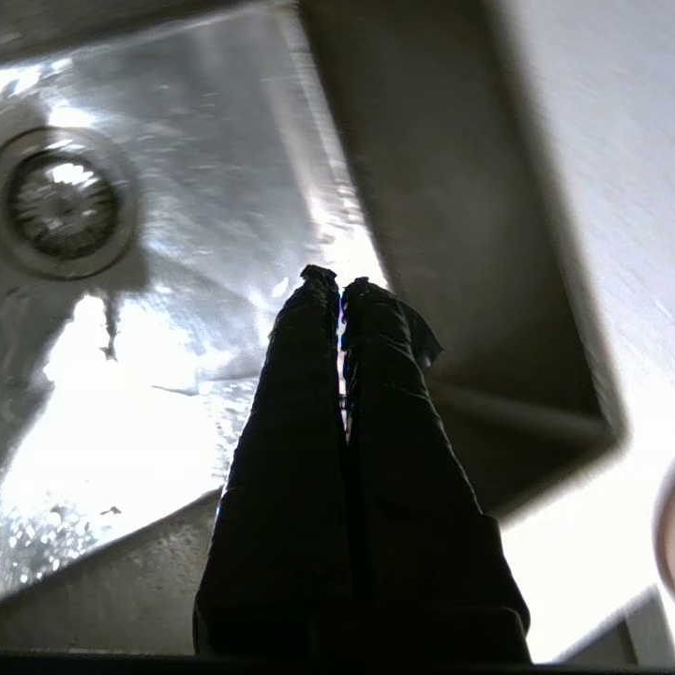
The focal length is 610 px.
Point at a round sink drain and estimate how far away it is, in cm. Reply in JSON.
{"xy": [55, 186], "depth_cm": 47.9}
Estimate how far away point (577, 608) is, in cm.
40.1
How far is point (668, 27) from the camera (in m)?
0.40
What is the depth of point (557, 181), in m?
0.38
